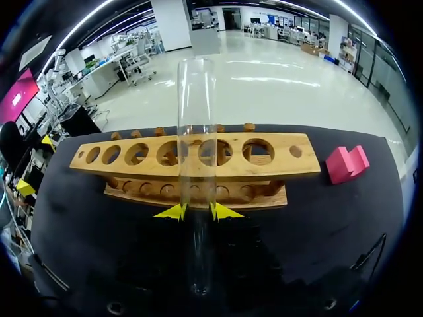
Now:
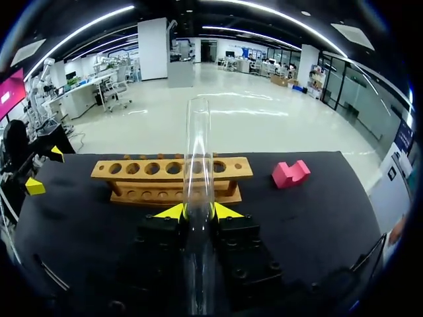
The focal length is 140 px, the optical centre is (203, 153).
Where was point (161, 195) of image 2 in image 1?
[166, 189]
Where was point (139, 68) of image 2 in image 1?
[160, 40]
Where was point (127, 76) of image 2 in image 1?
[149, 50]
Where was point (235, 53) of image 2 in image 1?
[261, 20]
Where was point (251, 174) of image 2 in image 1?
[317, 169]
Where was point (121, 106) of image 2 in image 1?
[146, 78]
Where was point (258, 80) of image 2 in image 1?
[288, 47]
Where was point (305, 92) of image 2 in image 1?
[337, 63]
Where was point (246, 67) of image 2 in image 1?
[274, 34]
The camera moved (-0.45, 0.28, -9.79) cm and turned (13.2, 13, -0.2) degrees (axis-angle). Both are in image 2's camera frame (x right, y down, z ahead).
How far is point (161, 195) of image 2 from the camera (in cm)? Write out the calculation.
Match in image 1: (166, 189)
Lens distortion: small
Corrected for the turn = (166, 189) rotated by (-13.2, -13, 0.2) degrees = (123, 232)
Parallax in x = 123 - 161 = -38 px
Pixels from centre = 123 - 203 = -80 px
Depth = (focal length * move right - pixels from centre * move ahead) / parallax = (140 * (-0.45) - (-80) * (-9.79)) / (-38) = (-63 - 783.2) / (-38) = -846.2 / (-38) = 22.3 cm
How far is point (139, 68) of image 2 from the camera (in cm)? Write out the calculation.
Match in image 1: (160, 40)
Lens distortion: too large to triangulate
Estimated depth ~ 399.8 cm
